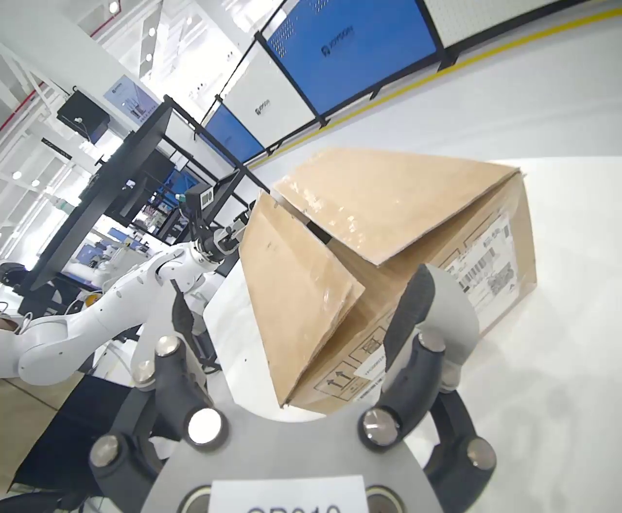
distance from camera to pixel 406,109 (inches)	71.5
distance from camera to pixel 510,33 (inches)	55.4
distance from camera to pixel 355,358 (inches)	7.0
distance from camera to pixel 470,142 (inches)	47.0
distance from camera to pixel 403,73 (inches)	75.5
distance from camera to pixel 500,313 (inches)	8.9
